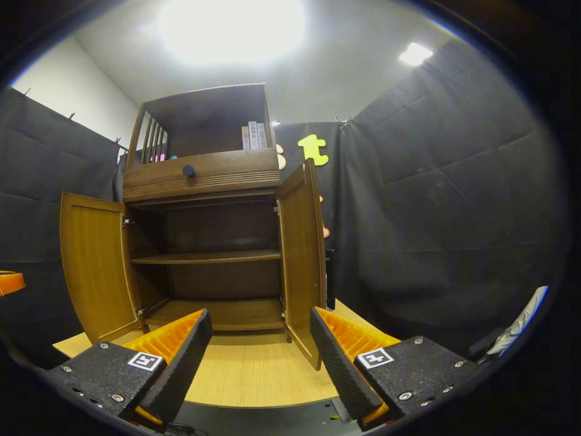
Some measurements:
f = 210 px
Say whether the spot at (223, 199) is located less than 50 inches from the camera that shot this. yes
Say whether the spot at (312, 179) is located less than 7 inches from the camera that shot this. no
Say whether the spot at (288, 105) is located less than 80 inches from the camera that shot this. yes
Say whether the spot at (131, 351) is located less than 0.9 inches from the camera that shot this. no
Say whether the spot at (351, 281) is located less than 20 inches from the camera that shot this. no
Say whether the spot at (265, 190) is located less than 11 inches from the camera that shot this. no
